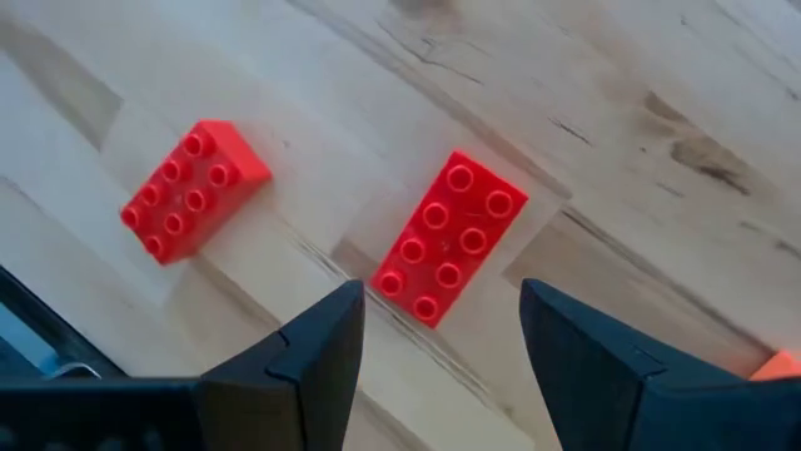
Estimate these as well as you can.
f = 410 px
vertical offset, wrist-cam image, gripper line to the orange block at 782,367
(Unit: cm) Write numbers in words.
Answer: Five centimetres down.
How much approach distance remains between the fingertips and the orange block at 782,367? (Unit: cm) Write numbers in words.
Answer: Three centimetres.
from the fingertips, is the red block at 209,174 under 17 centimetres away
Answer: Yes.
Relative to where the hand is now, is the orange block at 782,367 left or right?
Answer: Right.
